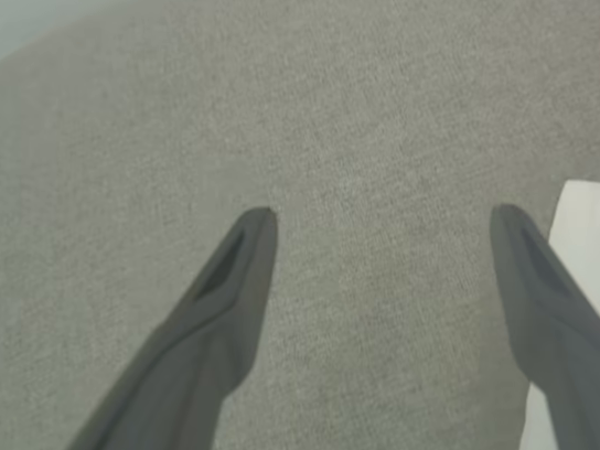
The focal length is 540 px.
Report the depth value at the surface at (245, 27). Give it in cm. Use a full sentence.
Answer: The surface at (245, 27) has a depth from the camera of 32.7 centimeters.
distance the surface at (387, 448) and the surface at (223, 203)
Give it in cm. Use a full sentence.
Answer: The 3D distance between the surface at (387, 448) and the surface at (223, 203) comes to 13.6 centimeters.
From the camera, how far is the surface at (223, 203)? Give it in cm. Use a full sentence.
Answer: The surface at (223, 203) sits 27.3 centimeters from the camera.
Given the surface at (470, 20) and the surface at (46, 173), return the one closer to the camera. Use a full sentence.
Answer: Comparing how far the surface at (470, 20) and the surface at (46, 173) are from the camera, the nearer is the surface at (470, 20).
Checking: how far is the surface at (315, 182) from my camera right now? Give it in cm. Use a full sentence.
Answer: In camera coordinates, the surface at (315, 182) has a depth of 25.7 centimeters.
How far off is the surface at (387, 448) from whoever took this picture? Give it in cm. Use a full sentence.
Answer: Looking through the camera, the surface at (387, 448) is about 20.3 centimeters away.
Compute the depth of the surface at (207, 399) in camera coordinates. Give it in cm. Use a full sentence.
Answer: The camera's distance to the surface at (207, 399) comes out to 8.1 centimeters.
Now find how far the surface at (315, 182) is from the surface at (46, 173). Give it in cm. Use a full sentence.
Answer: A straight line from the surface at (46, 173) to the surface at (315, 182) would be 16.8 centimeters long.
